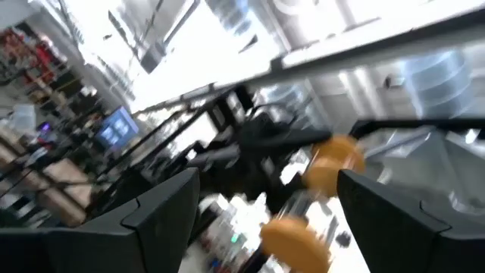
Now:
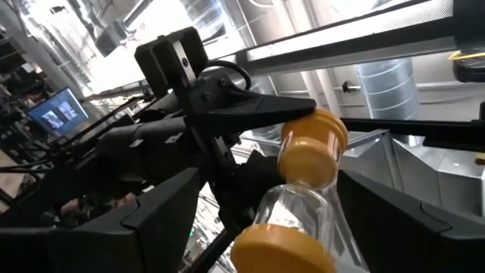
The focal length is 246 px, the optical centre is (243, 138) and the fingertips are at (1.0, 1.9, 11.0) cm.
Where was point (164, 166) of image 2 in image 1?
[228, 184]
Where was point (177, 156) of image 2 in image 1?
[235, 176]
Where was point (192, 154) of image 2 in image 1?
[247, 174]
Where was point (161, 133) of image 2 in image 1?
[222, 160]
